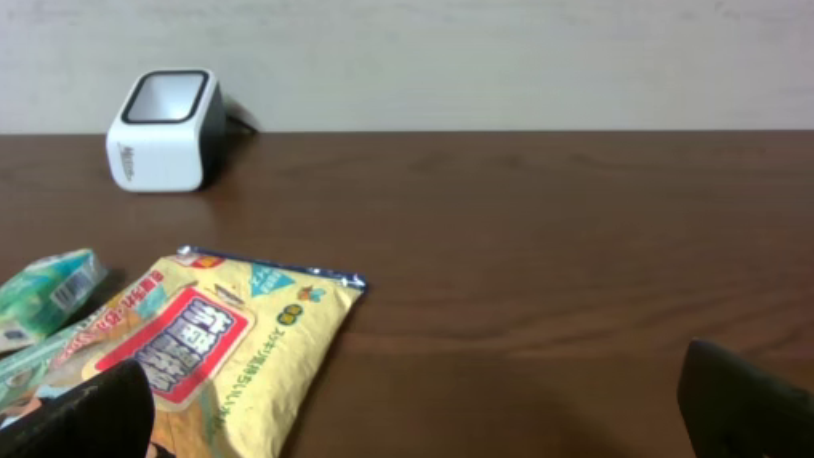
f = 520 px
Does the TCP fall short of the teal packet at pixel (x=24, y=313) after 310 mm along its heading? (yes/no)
no

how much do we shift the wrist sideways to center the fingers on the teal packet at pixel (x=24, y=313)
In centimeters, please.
left by 22.5

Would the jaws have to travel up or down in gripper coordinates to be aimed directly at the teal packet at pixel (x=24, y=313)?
down

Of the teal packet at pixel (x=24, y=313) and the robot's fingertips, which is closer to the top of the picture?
the teal packet at pixel (x=24, y=313)

